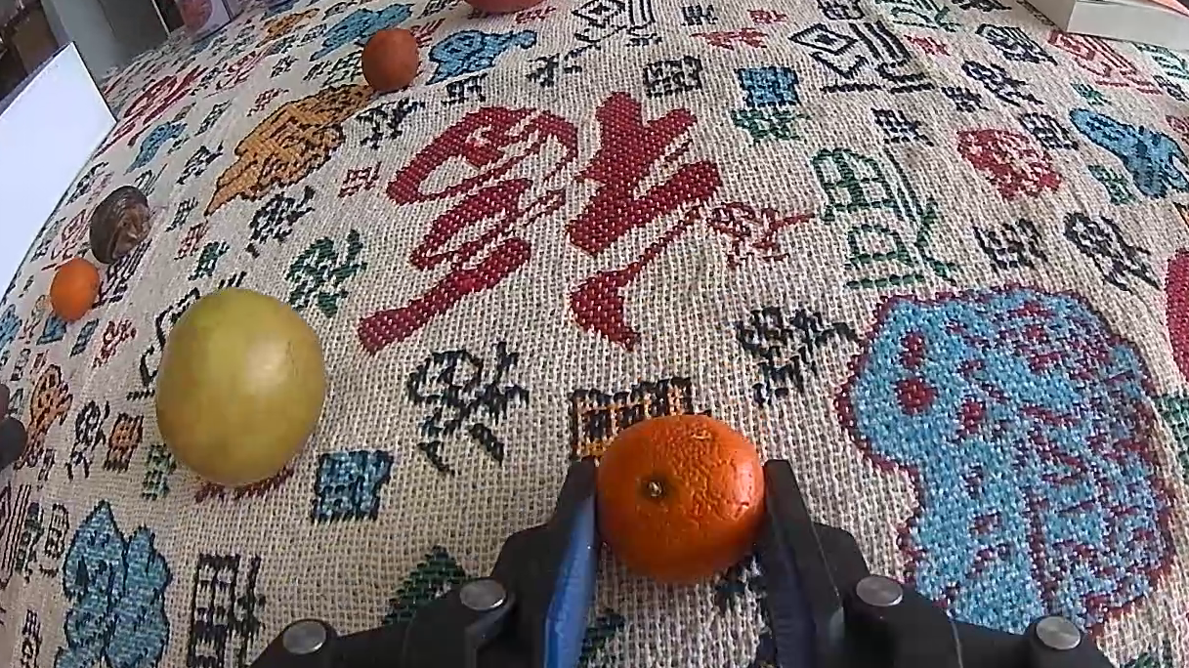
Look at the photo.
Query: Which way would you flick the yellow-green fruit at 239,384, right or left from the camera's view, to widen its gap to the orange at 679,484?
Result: left
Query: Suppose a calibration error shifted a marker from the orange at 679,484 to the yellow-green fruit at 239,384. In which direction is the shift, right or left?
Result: left
